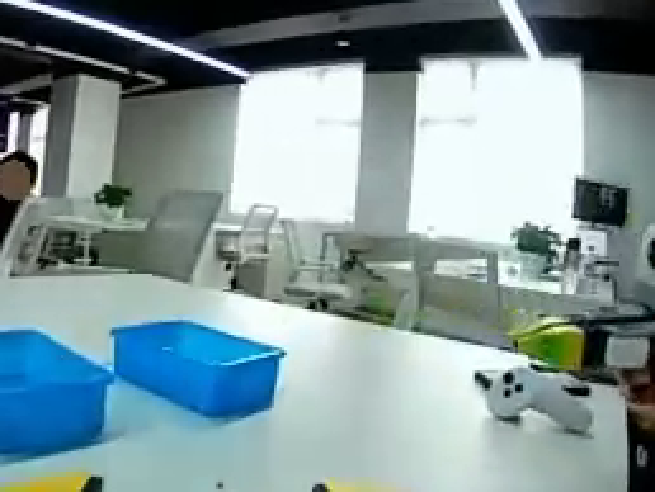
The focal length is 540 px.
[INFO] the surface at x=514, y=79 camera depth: 4.11 m
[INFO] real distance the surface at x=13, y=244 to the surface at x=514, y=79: 3.81 m
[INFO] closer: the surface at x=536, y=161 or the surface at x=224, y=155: the surface at x=536, y=161
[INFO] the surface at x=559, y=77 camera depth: 3.94 m
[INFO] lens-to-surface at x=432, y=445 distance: 0.50 m
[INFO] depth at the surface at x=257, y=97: 5.02 m
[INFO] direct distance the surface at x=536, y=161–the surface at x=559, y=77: 0.71 m
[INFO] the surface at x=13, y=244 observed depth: 2.06 m
